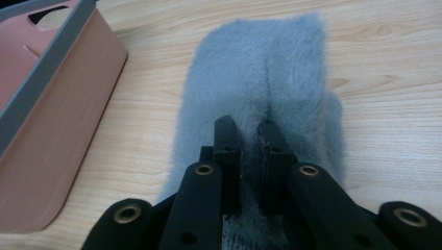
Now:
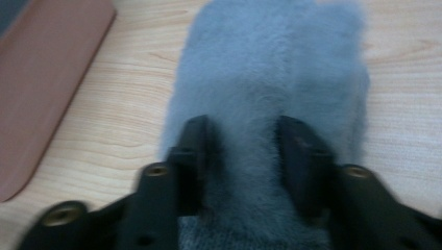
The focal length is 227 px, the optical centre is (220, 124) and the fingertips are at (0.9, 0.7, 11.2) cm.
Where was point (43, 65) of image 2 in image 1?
[73, 106]
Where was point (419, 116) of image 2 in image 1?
[389, 136]
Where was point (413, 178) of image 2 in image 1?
[388, 187]
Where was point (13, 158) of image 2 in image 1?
[50, 190]
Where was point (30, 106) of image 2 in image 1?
[63, 143]
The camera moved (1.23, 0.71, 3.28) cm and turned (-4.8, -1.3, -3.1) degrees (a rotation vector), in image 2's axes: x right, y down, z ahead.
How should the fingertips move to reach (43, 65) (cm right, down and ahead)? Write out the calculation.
Match in image 1: (73, 106)
Lens distortion: small
Without the rotation = (73, 106) rotated by (4.8, 1.3, 3.1) degrees = (80, 79)
Parallax in x = 80 - 43 = 37 px
Pixels from centre = 80 - 220 = -140 px
Depth = (focal length * move right - pixels from centre * move ahead) / parallax = (227 * 1.23 - (-140) * 3.28) / 37 = (279.21 - (-459.2)) / 37 = 738.41 / 37 = 20.0 cm
Right of the camera ≈ -15.8 cm
Down from the camera ≈ -5.3 cm
From the fingertips = (right, down, depth) - fingertips = (-15.8, -5.3, 20.0) - (0.9, 0.7, 11.2) = (-16.7, -6.0, 8.8) cm
Would closing now pinch that exact spot? no
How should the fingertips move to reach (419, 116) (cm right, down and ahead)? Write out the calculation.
Match in image 1: (389, 136)
Lens distortion: small
Without the rotation = (389, 136) rotated by (4.8, 1.3, 3.1) degrees = (396, 126)
Parallax in x = 396 - 419 = -23 px
Pixels from centre = 396 - 220 = 176 px
Depth = (focal length * move right - pixels from centre * move ahead) / parallax = (227 * 1.23 - 176 * 3.28) / (-23) = (279.21 - 577.28) / (-23) = -298.07 / (-23) = 13.0 cm
Right of the camera = (x - centre x) * depth / focal length = (419 - 220) * 13.0 / 227 = 11.4 cm
Down from the camera = (y - centre y) * depth / focal length = (116 - 124) * 13.0 / 227 = -0.5 cm
From the fingertips = (right, down, depth) - fingertips = (11.4, -0.5, 13.0) - (0.9, 0.7, 11.2) = (10.5, -1.2, 1.8) cm
Would closing now pinch that exact spot? no
